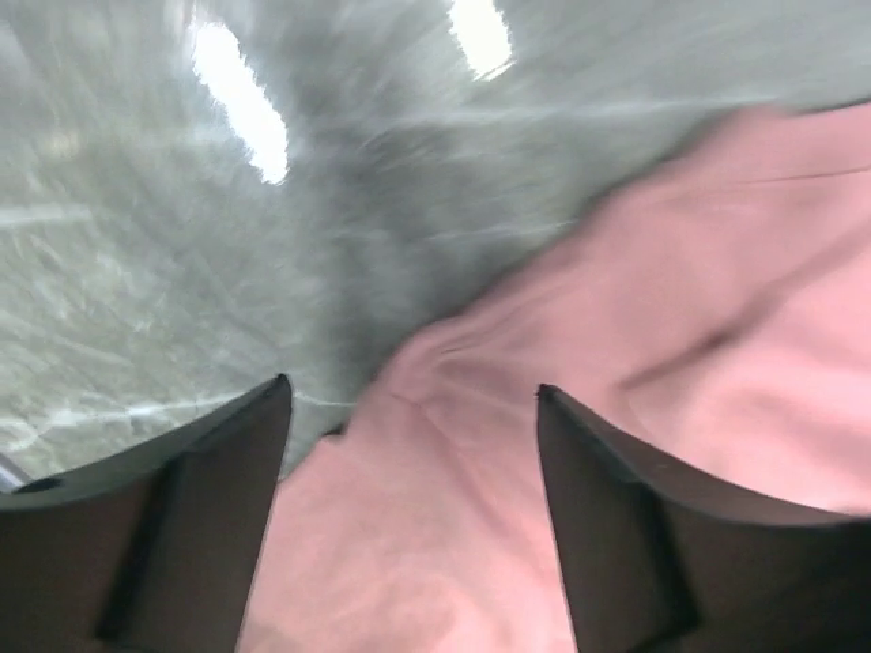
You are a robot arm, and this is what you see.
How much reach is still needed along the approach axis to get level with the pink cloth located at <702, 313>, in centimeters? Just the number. 5.4
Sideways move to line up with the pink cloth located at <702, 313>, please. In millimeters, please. right 108
